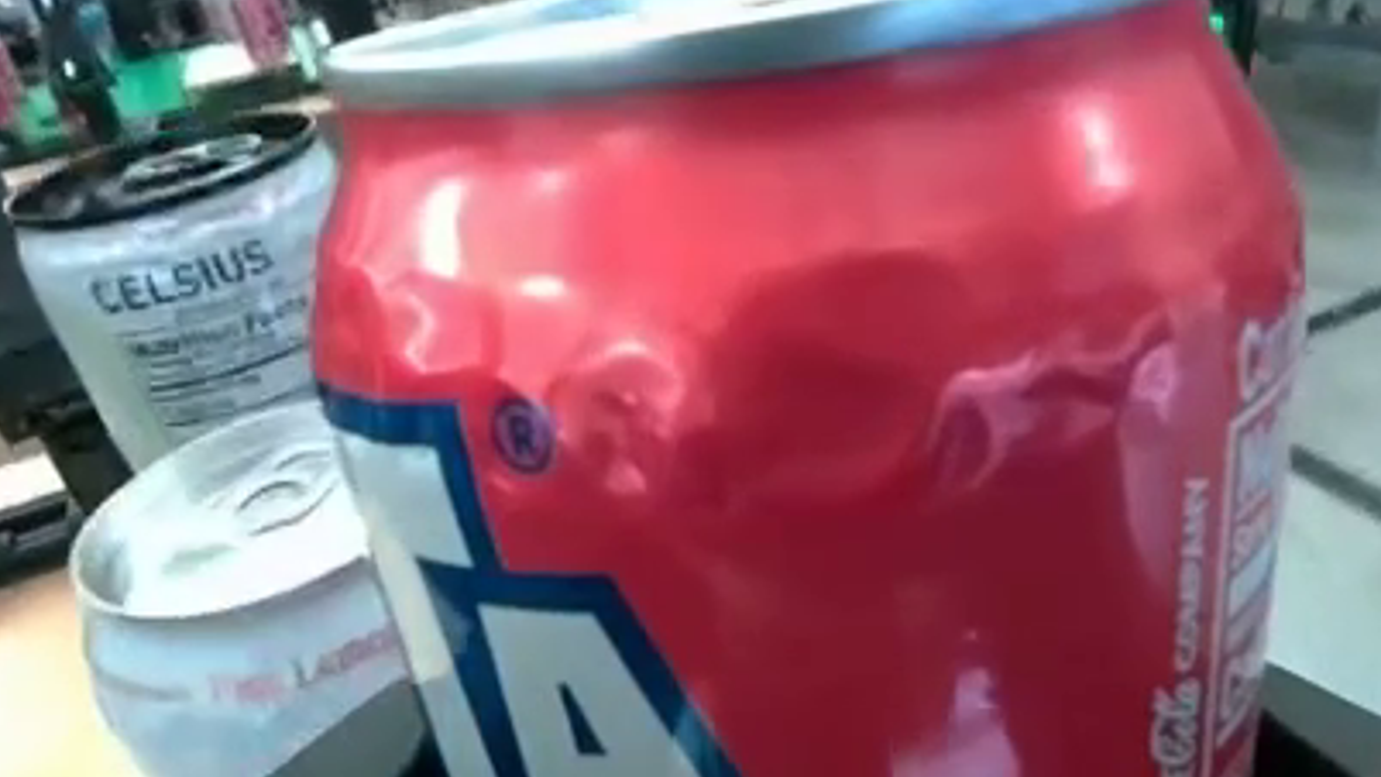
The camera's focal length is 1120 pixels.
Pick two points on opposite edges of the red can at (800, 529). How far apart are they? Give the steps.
True size ≈ 5.9 cm
Edge pixels: (369, 529), (1276, 529)
Size in the image = 1276 - 369 = 907 px
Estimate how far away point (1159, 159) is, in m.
0.060
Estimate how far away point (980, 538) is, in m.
0.061
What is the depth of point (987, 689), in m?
0.066
